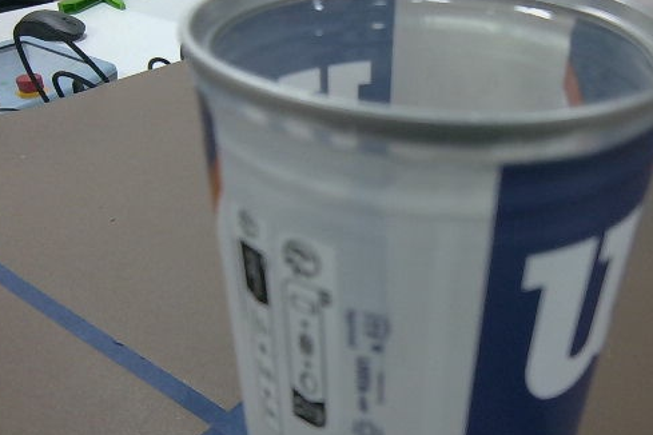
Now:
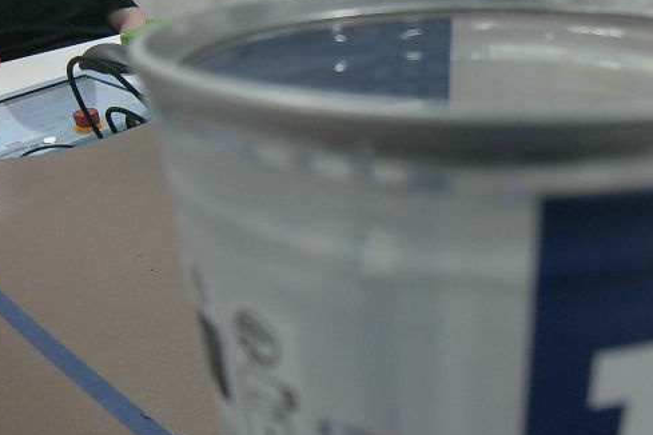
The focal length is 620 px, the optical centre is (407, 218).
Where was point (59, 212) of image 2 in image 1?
[16, 169]
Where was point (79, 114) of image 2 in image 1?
[24, 79]
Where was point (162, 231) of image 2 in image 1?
[120, 186]
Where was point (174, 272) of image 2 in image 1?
[135, 222]
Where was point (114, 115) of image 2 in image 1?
[61, 80]
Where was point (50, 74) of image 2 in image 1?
out of view
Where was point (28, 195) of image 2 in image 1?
out of view
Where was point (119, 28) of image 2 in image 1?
out of view
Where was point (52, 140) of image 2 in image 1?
out of view
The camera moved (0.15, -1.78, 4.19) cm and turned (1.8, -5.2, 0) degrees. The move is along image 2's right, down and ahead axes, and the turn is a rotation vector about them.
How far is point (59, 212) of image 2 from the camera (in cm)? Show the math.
Match in image 1: (16, 169)
Lens distortion: small
Corrected for the turn = (16, 169) rotated by (-1.8, 5.2, 0) degrees = (91, 191)
Parallax in x = 91 - 59 = 32 px
Pixels from centre = 91 - 407 = -316 px
Depth = (focal length * move right - pixels from centre * move ahead) / parallax = (620 * 0.15 - (-316) * 4.19) / 32 = (93 - (-1324.04)) / 32 = 1417.04 / 32 = 44.3 cm
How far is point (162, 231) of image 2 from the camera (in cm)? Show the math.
Match in image 1: (120, 186)
Lens distortion: small
Corrected for the turn = (120, 186) rotated by (-1.8, 5.2, 0) degrees = (186, 206)
Parallax in y = 206 - 231 = -25 px
Pixels from centre = 206 - 218 = -12 px
Depth = (focal length * move down - pixels from centre * move ahead) / parallax = (620 * (-1.78) - (-12) * 4.19) / (-25) = (-1103.6 - (-50.28)) / (-25) = -1053.32 / (-25) = 42.1 cm
